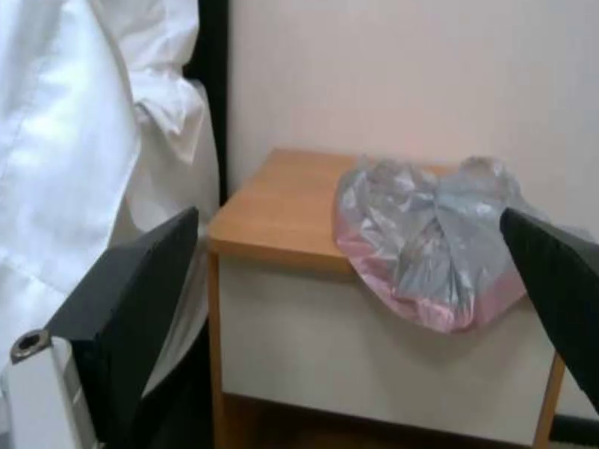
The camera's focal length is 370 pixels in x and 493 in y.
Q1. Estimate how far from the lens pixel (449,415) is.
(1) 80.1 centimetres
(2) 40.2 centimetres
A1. 2

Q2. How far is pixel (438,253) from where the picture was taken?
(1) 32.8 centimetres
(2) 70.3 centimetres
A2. 1

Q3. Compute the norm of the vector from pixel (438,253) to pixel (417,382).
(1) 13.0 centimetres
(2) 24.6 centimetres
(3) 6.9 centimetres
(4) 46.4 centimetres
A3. 1

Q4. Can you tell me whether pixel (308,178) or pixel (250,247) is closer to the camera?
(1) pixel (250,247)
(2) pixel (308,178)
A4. 1

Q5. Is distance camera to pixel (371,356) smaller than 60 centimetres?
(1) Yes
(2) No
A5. 1

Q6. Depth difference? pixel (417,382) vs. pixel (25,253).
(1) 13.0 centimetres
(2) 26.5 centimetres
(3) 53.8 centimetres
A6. 2

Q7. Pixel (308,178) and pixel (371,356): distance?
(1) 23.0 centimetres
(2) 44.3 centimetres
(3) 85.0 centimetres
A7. 1

